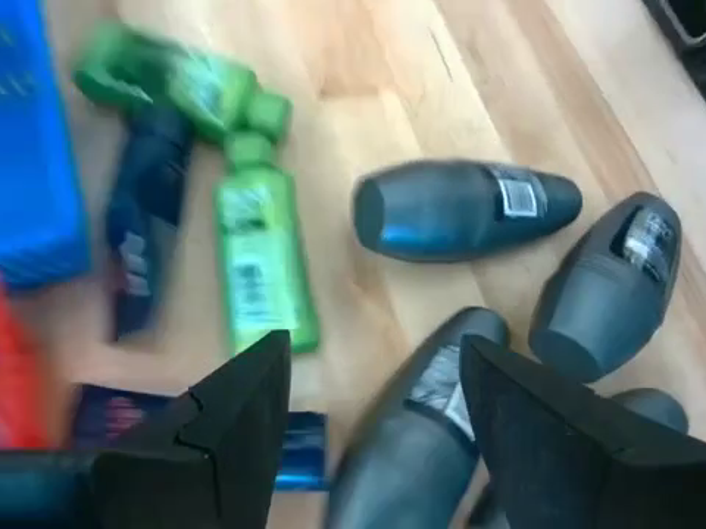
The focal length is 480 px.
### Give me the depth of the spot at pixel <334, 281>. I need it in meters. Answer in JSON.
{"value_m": 0.219}

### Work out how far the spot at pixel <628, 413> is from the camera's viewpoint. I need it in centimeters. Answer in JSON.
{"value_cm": 6.9}

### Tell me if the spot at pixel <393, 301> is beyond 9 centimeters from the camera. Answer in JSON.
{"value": true}

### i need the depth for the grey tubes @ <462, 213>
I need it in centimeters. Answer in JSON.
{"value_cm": 19.8}

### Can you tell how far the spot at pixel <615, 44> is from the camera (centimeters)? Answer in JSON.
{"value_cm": 29.8}

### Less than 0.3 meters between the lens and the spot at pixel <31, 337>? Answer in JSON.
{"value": true}

